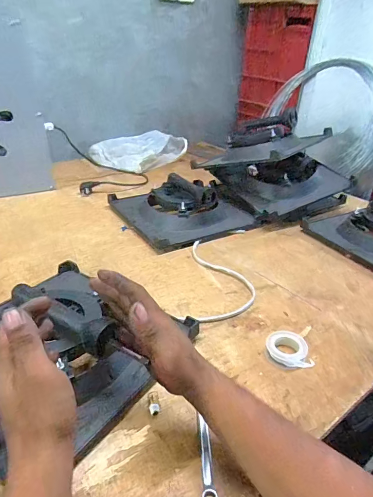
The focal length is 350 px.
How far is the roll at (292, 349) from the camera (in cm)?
52.4
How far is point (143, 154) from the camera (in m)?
1.239
